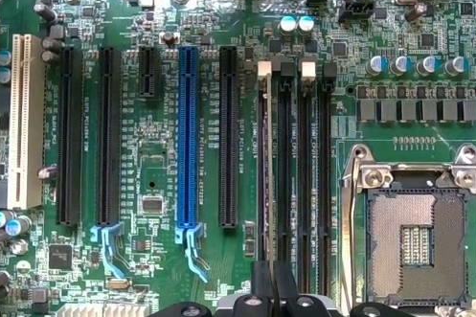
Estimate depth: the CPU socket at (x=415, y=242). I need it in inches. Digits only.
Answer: 7.5
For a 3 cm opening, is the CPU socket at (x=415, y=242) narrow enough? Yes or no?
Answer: no
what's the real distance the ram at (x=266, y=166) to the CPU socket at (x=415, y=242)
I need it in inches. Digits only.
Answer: 3.3
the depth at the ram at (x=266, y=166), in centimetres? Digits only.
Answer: 19.2
